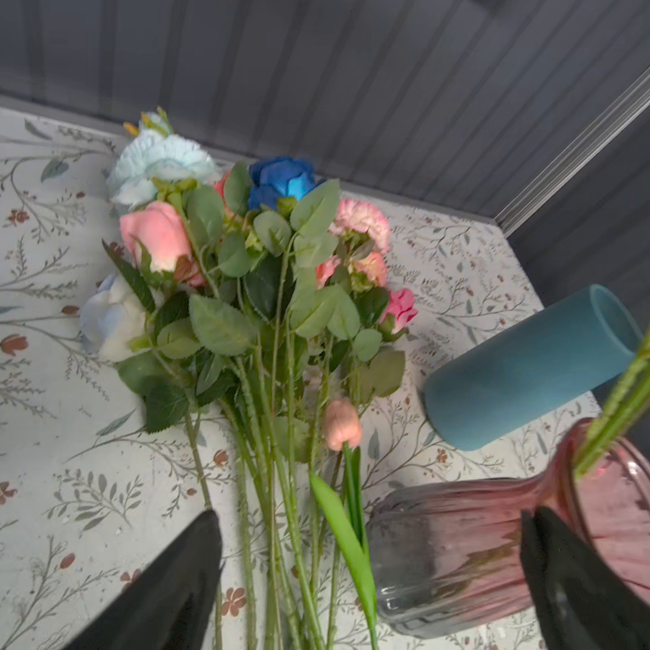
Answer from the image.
(1) Pick the one farther from the gripper's fingertips: the vase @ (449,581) or the blue cup?
(a) the blue cup (b) the vase
Solution: (a) the blue cup
(2) which way does the dark blue rose need to move to get to the vase? left or right?
(a) right (b) left
Solution: (a) right
(3) Is the blue cup down or up from the dark blue rose, going by the image?
(a) up (b) down
Solution: (b) down
